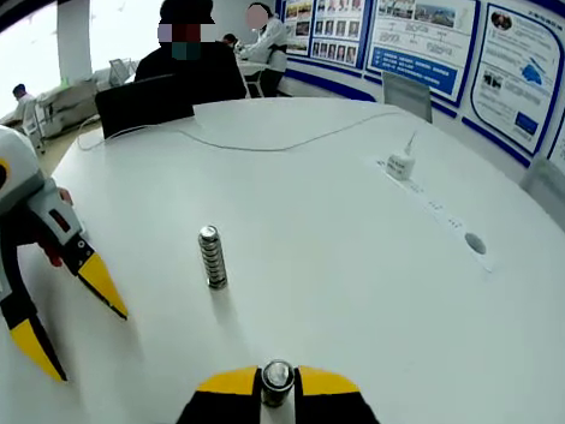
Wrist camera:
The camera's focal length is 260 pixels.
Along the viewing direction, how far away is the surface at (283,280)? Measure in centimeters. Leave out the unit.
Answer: 20.6
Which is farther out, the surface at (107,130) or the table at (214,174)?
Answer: surface at (107,130)
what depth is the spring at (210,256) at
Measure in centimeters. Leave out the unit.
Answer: 17.1
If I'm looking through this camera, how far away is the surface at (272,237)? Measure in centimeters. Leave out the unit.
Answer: 24.8
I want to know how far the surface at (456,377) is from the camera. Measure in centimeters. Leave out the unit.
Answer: 13.6
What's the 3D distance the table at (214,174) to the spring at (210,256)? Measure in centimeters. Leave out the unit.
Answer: 19.1
